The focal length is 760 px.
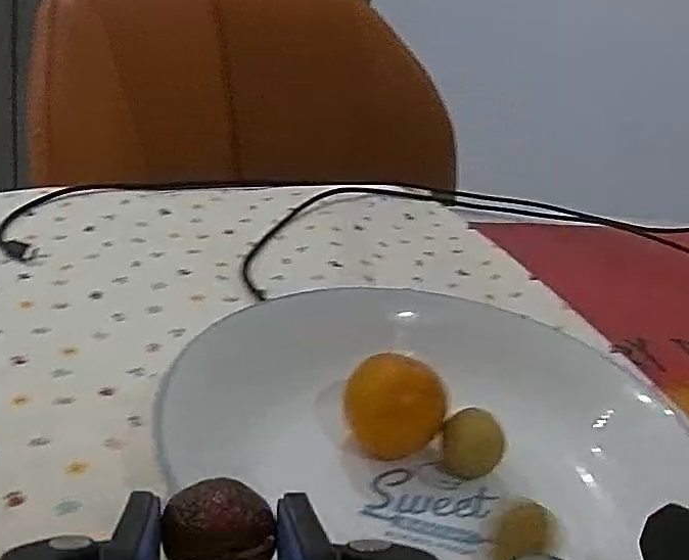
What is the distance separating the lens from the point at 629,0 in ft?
3.411

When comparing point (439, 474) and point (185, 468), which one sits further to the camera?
point (439, 474)

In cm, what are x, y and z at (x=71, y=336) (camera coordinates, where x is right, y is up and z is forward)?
(-12.9, -2.6, 34.3)

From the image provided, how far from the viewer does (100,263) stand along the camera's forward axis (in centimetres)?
41.5

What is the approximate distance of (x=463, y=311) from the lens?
348 mm

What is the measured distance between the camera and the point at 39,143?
52.1 cm

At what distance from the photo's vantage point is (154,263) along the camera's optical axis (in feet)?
1.396

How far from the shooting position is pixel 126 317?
1.204ft

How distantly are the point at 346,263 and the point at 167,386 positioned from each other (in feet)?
0.711

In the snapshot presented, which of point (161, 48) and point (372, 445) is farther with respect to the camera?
point (161, 48)

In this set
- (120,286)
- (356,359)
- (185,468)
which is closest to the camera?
(185,468)

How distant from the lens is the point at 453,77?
149.4cm

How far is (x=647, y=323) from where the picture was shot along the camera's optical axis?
0.473 m

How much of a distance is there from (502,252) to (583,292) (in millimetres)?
61

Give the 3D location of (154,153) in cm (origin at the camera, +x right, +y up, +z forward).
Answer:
(-15.9, 10.9, 62.8)

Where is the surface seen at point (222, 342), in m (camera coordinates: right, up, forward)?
(-0.048, -0.024, 0.294)

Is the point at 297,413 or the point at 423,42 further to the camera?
the point at 423,42

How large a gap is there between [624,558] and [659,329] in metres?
0.251

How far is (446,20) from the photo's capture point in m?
1.486

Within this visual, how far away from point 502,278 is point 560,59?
84.5 centimetres

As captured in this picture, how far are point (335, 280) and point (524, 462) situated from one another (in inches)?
6.79

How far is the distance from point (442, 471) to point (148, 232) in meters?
0.260

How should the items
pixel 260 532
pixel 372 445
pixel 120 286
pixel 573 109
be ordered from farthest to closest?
pixel 573 109 > pixel 120 286 > pixel 372 445 > pixel 260 532
